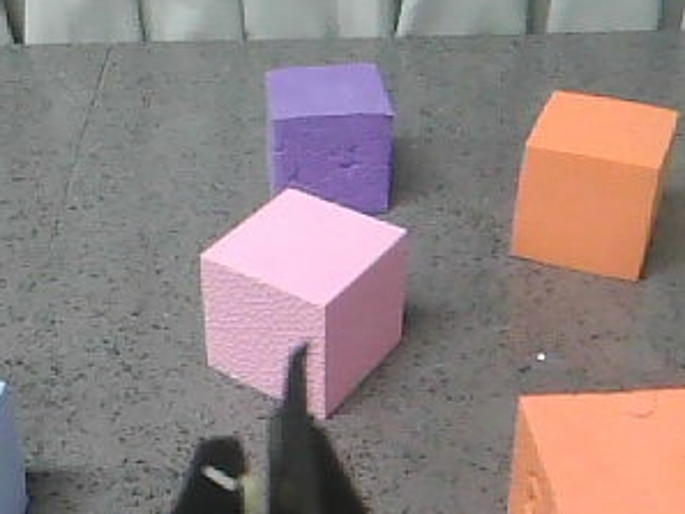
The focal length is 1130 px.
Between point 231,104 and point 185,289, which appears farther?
point 231,104

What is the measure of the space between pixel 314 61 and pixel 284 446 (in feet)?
2.12

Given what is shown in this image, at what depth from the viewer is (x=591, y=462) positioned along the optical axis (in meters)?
0.37

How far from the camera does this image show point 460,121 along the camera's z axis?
2.215ft

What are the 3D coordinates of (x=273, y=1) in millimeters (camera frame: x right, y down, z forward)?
(-46, -171, 750)

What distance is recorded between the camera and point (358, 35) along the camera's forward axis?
77.0 cm

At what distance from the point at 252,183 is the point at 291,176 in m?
0.05

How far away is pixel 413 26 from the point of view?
76.5 centimetres

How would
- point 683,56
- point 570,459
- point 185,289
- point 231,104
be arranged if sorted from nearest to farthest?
point 570,459
point 185,289
point 231,104
point 683,56

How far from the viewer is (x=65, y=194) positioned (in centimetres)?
60.2

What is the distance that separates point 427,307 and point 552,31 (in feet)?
1.05

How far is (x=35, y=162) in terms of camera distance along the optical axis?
62.8 centimetres

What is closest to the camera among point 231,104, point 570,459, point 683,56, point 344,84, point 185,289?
point 570,459

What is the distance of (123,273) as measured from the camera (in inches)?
21.45

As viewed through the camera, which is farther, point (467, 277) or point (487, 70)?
point (487, 70)

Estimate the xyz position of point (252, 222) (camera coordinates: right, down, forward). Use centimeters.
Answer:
(-3.8, -1.5, 47.5)

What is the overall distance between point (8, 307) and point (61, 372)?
0.186 feet

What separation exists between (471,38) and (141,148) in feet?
0.83

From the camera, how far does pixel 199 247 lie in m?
0.56

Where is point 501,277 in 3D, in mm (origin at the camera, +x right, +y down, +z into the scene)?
(75, 10, 547)

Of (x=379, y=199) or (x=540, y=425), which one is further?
(x=379, y=199)

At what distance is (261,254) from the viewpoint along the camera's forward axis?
1.497ft

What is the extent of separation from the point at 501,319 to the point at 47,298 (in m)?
0.21
